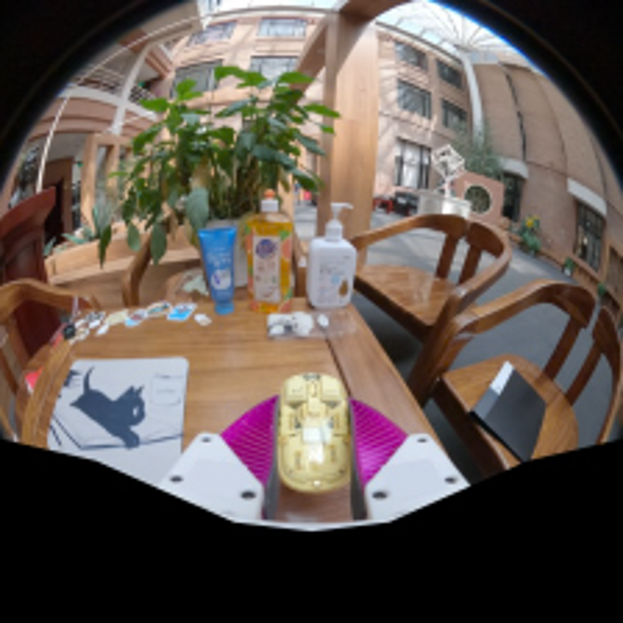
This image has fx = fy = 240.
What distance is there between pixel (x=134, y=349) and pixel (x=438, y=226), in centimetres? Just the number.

141.7

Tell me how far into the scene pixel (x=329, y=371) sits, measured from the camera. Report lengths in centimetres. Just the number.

32.9

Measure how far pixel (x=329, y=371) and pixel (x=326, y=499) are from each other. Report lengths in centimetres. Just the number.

18.1

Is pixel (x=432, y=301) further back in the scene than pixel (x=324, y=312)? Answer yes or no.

Yes

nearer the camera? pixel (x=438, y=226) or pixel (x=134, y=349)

pixel (x=134, y=349)

